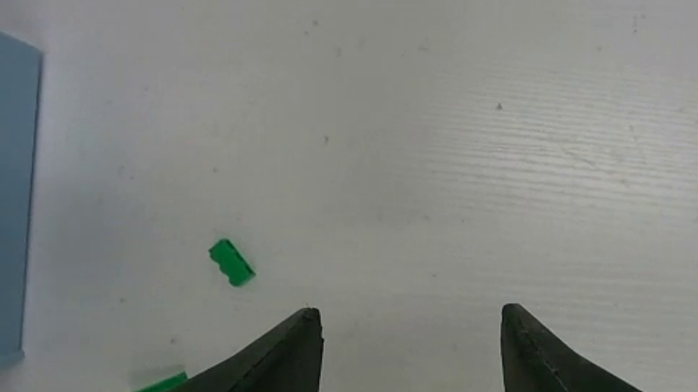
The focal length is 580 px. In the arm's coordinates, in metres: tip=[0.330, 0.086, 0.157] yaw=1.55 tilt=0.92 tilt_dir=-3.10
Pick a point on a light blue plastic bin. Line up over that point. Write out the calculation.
Light blue plastic bin: pixel (0, 64)
Where the gripper would land: (444, 294)
Offset right in the image ≈ -0.207 m
Offset up in the image ≈ 0.111 m
Image right, in the arm's axes = (cos(yaw), sin(yaw)) = (cos(1.55), sin(1.55)) = (0.021, 1.000)
Image up, in the arm's axes = (-sin(yaw), cos(yaw)) = (-1.000, 0.021)
Move = offset right × image right + offset up × image up = -0.207 × (0.021, 1.000) + 0.111 × (-1.000, 0.021) = (-0.115, -0.205) m
Goal = tip + move = (0.330, 0.086) + (-0.115, -0.205) = (0.215, -0.119) m
Distance to move = √((-0.115)² + (-0.205)²) = 0.235 m
Already lined up (within 0.02 m)? 0.235 ≥ 0.02, so no
